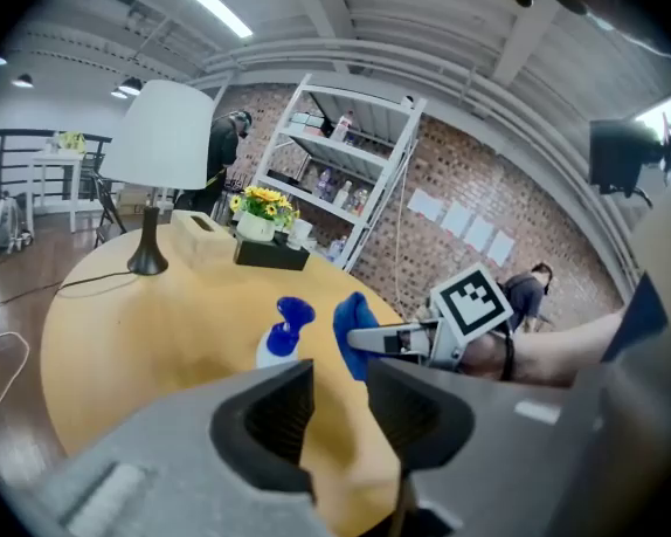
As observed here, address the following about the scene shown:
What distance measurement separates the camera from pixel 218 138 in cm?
105.0

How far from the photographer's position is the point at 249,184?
193.1 cm

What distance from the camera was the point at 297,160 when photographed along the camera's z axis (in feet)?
5.72

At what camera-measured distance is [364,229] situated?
1653 mm

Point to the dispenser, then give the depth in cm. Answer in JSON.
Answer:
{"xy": [282, 335], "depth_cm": 15.3}

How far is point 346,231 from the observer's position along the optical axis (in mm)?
1708

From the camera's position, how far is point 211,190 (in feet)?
4.17

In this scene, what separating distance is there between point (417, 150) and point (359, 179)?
2.086ft

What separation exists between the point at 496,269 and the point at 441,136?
1.39 meters

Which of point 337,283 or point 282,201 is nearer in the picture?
point 282,201

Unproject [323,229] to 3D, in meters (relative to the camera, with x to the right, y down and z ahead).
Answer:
(-0.124, -0.395, 1.775)

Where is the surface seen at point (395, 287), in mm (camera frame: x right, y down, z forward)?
(595, 184, 1687)

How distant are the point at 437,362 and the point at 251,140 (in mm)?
2693

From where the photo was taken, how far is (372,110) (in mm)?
1056

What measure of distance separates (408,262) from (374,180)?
829 millimetres

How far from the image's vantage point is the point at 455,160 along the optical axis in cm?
132.7

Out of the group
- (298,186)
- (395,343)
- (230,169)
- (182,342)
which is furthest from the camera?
(230,169)

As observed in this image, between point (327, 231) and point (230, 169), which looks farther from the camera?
point (230, 169)
